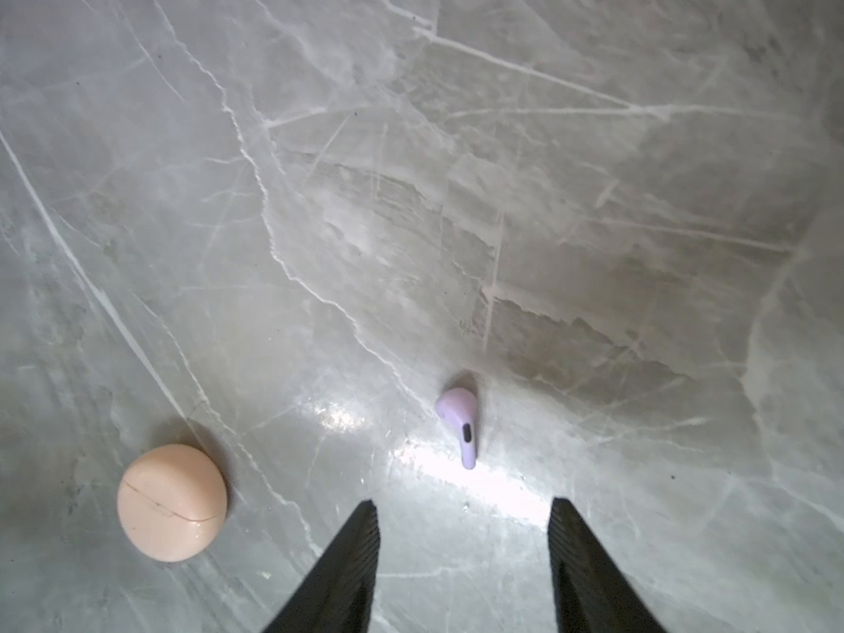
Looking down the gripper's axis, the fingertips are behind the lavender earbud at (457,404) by 5.2cm.
